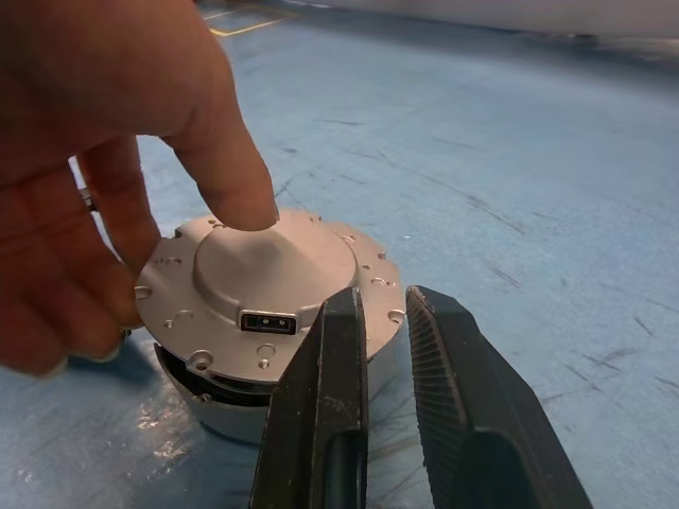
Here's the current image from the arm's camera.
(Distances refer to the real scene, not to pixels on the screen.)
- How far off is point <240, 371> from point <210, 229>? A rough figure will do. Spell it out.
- seven centimetres
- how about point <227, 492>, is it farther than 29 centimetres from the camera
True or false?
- false
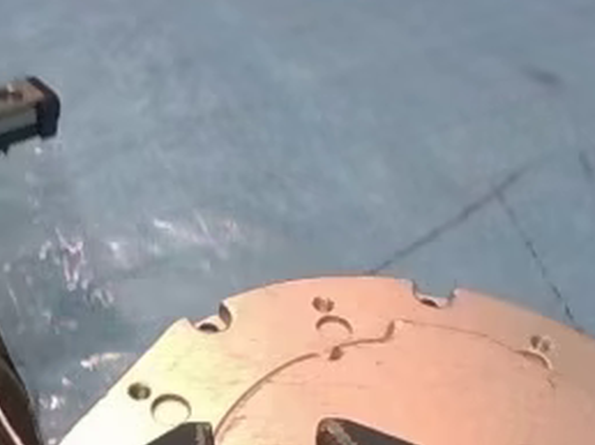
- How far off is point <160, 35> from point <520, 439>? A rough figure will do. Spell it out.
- twenty-five centimetres
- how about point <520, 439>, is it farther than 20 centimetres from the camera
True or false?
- false
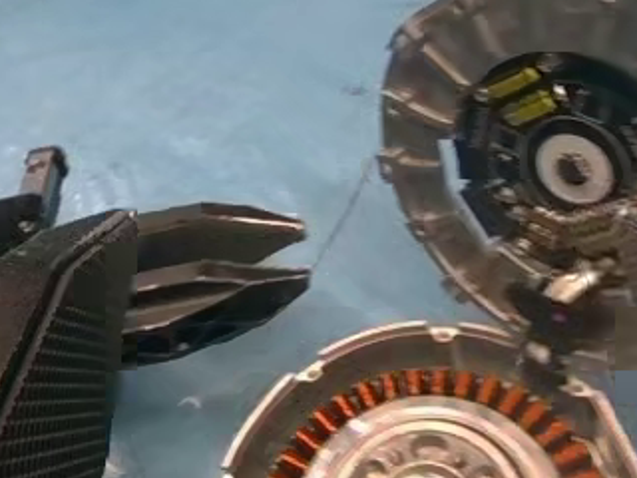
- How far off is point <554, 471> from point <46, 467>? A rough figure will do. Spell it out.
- thirteen centimetres
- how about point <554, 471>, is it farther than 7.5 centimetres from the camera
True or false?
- true
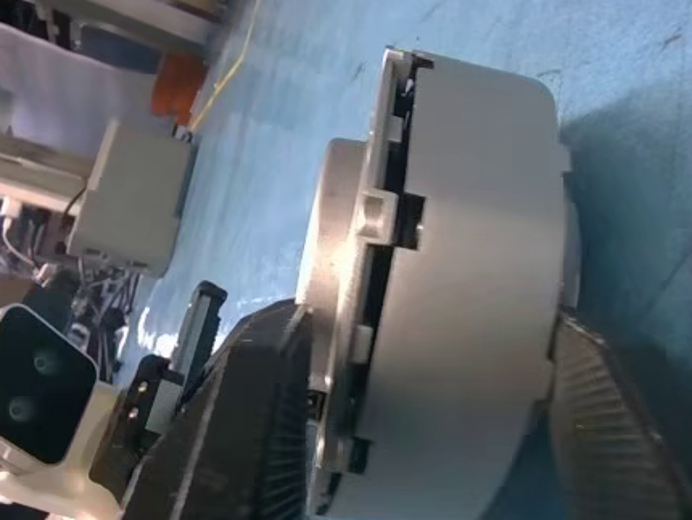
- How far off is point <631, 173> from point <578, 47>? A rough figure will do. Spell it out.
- four centimetres
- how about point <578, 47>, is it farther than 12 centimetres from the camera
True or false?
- true
